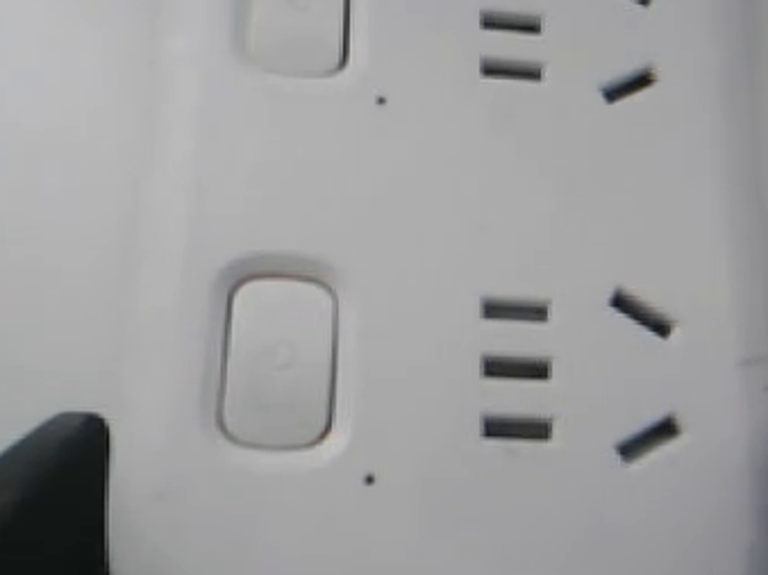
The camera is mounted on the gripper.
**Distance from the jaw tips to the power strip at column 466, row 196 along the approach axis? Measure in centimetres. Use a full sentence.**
Along the tool axis, the power strip at column 466, row 196 sits beyond the tool tip by 1.8 cm.

